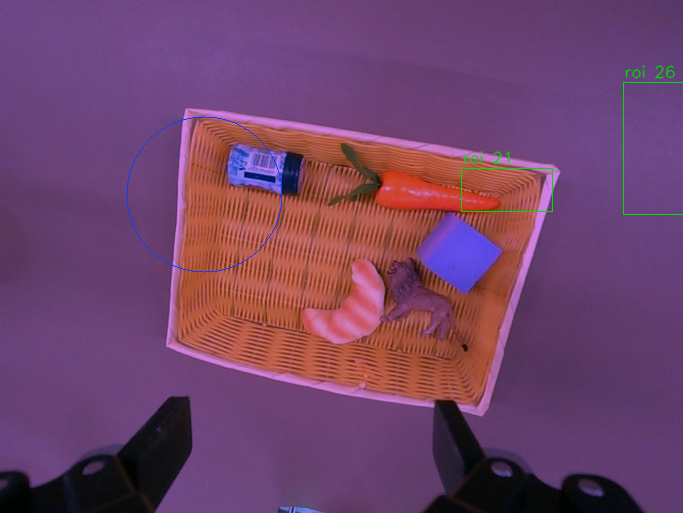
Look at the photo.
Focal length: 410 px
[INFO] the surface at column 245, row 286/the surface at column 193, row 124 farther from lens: The surface at column 245, row 286
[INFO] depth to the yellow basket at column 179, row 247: 47 cm
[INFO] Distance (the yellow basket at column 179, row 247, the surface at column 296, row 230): 14 cm
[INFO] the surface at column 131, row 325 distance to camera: 56 cm
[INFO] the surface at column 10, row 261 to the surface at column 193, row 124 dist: 34 cm
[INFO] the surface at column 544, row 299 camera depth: 51 cm
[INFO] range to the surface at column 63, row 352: 58 cm
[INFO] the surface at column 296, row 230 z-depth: 51 cm
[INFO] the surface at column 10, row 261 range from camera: 55 cm
